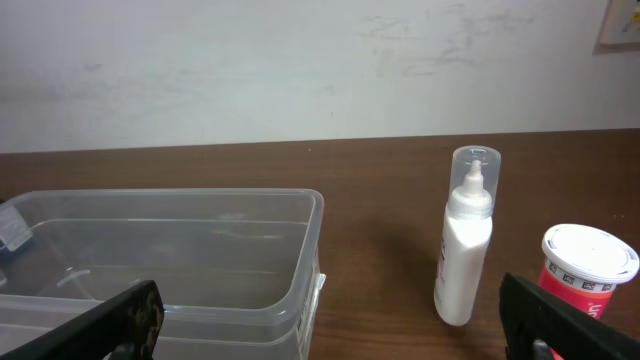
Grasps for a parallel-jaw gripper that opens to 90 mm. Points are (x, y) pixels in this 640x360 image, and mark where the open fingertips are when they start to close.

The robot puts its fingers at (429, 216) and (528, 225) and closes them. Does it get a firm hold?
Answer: No

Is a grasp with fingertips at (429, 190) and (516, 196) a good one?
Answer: Yes

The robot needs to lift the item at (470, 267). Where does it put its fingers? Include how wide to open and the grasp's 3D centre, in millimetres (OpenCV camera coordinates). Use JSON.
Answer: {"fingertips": [[432, 195], [511, 205]], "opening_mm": 52, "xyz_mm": [110, 15, 231]}

